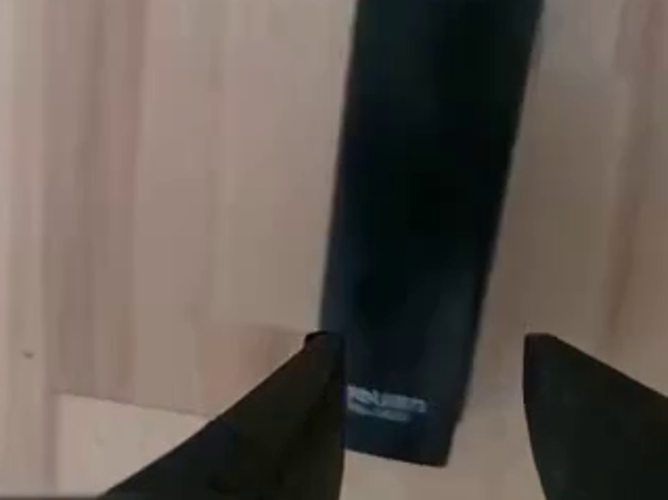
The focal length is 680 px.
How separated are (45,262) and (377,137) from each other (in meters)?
0.11

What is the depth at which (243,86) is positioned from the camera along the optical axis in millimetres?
163

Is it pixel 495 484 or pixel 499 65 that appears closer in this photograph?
pixel 499 65

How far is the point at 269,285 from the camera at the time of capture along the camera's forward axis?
168 millimetres

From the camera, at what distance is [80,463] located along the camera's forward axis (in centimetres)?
18.8

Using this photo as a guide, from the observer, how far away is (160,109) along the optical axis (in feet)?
0.55

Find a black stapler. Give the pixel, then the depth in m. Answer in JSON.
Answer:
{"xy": [436, 162], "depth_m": 0.116}

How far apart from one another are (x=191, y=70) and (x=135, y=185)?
0.03m

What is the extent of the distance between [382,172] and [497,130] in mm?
21

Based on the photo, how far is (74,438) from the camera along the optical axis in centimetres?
18.7

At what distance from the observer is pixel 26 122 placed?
0.18 metres

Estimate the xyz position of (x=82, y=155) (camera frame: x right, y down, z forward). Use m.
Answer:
(-0.063, -0.024, 0.175)

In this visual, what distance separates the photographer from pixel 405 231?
11.9 centimetres

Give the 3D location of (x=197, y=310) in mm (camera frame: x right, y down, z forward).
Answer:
(-34, 15, 174)

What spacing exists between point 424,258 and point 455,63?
3.4cm

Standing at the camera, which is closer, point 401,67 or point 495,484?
point 401,67

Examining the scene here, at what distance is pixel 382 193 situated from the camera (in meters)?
0.12
